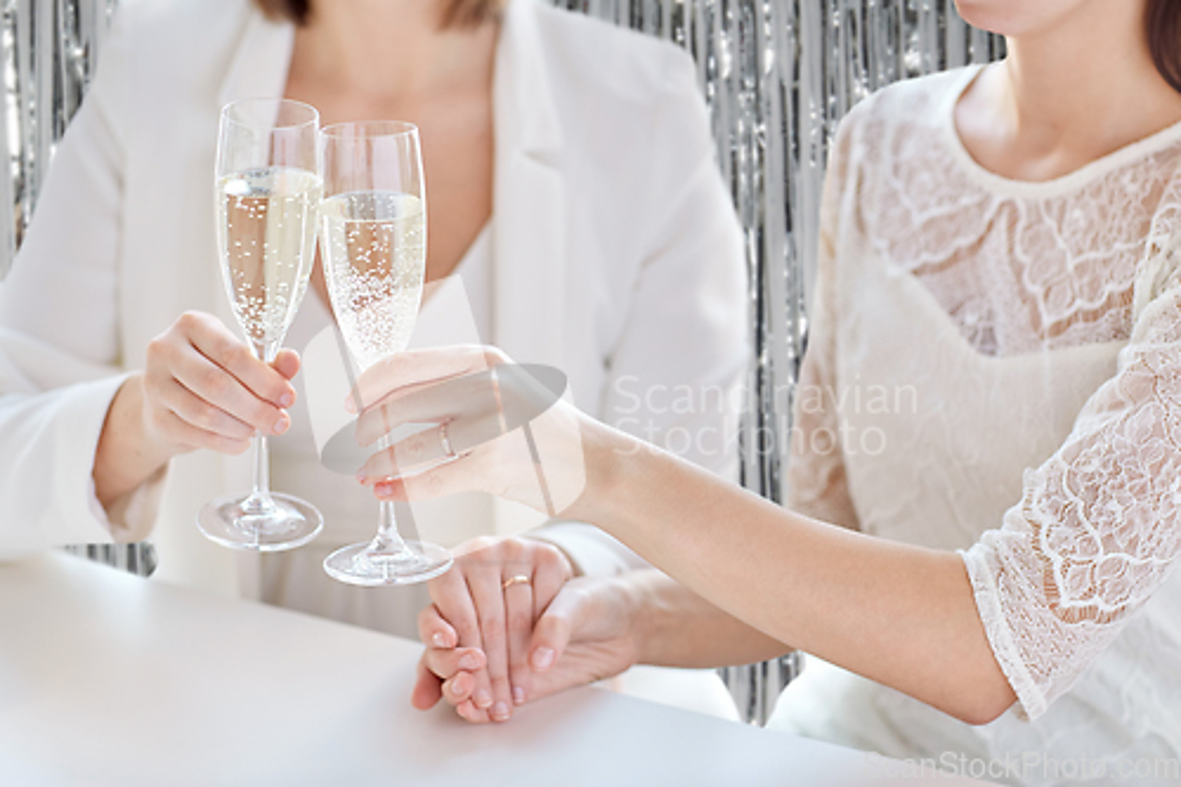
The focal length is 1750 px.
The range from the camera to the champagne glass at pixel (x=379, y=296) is 84.1 centimeters.
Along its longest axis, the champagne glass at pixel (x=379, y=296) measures 22.0 centimeters.
